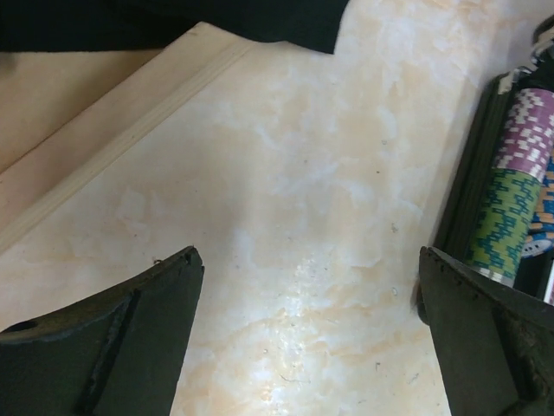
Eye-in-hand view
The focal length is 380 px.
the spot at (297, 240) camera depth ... 245 mm
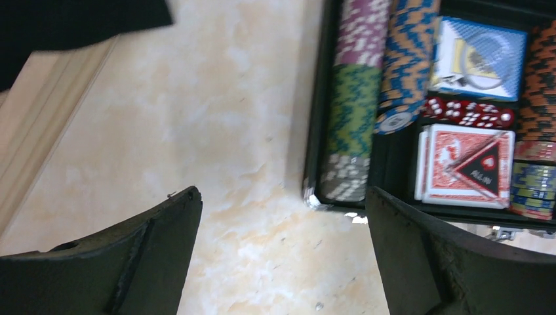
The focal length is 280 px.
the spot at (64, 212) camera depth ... 247 mm
